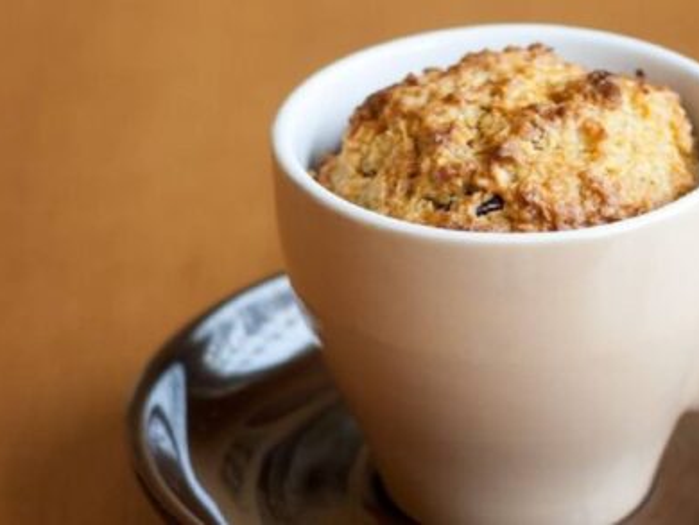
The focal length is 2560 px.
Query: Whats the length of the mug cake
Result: 6.7 cm
